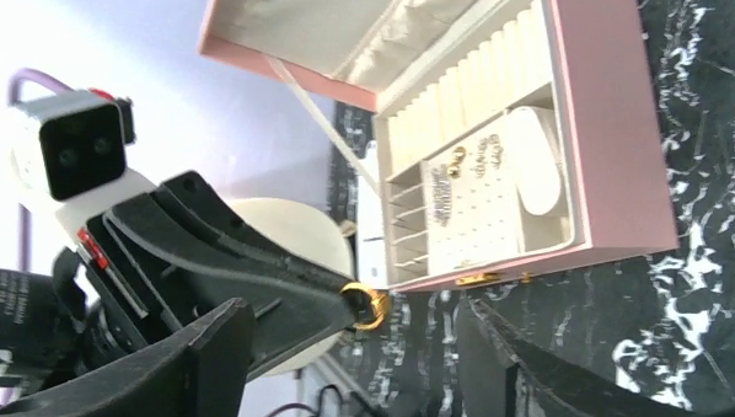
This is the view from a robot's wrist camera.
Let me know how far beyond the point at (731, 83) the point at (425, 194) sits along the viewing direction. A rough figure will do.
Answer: Looks like 0.14 m.
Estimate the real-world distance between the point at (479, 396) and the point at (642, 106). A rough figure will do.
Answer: roughly 0.28 m
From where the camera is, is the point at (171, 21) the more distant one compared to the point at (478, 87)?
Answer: Yes
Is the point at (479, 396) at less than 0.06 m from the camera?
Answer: No
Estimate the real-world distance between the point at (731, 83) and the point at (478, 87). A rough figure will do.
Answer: About 0.16 m.
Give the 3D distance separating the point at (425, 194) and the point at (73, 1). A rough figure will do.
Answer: Roughly 0.58 m.
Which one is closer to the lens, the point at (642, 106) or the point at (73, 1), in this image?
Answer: Pretty sure it's the point at (642, 106).
